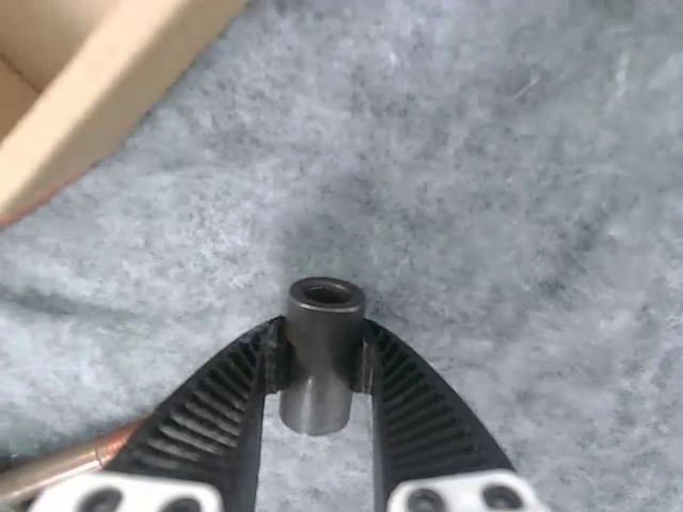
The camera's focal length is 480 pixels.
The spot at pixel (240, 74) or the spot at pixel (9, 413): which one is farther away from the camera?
When the spot at pixel (240, 74) and the spot at pixel (9, 413) are compared by camera distance, the farther is the spot at pixel (9, 413).
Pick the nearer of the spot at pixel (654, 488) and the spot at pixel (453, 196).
Between the spot at pixel (654, 488) and the spot at pixel (453, 196), the one that comes first in depth is the spot at pixel (453, 196).
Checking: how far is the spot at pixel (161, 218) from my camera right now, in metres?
The camera sees the spot at pixel (161, 218) at a depth of 0.116 metres.
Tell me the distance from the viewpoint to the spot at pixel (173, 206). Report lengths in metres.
In camera coordinates, the spot at pixel (173, 206) has a depth of 0.115 metres.
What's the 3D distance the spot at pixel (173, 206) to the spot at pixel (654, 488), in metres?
A straight line from the spot at pixel (173, 206) to the spot at pixel (654, 488) would be 0.159 metres long.
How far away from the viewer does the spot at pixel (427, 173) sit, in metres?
Seen from the camera, the spot at pixel (427, 173) lies at a depth of 0.112 metres.
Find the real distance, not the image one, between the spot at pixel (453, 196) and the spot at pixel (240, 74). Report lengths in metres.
distance from the spot at pixel (453, 196) to the spot at pixel (240, 74) is roughly 0.055 metres
